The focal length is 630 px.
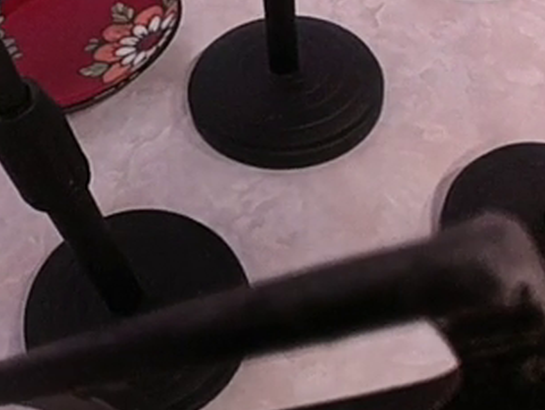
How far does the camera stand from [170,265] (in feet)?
0.948

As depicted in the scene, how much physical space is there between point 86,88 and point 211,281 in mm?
161

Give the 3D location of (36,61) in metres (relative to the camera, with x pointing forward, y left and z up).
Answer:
(0.394, 0.156, 0.096)

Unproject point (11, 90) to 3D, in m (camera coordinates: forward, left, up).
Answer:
(0.162, 0.071, 0.032)

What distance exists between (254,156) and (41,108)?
17.2 centimetres

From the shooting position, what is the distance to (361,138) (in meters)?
0.342

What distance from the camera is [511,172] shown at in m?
0.304

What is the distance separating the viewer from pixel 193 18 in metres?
0.414

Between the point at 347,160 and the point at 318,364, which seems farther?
the point at 347,160

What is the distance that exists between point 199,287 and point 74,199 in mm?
98

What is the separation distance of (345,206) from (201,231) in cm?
7.4

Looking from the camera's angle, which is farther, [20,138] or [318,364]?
[318,364]

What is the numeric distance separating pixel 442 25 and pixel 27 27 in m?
0.284

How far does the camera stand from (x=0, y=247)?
321 mm

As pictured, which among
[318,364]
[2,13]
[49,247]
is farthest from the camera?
[2,13]

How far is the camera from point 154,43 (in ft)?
1.263

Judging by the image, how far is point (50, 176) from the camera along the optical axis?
18.4 centimetres

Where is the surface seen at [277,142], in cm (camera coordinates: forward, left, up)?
(33.0, -0.3, 3.3)

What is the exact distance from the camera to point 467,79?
36.4cm

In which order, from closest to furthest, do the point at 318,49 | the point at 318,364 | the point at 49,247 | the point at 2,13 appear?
1. the point at 318,364
2. the point at 49,247
3. the point at 318,49
4. the point at 2,13

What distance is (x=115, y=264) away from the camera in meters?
0.244

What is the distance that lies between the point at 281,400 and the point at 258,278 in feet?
0.201
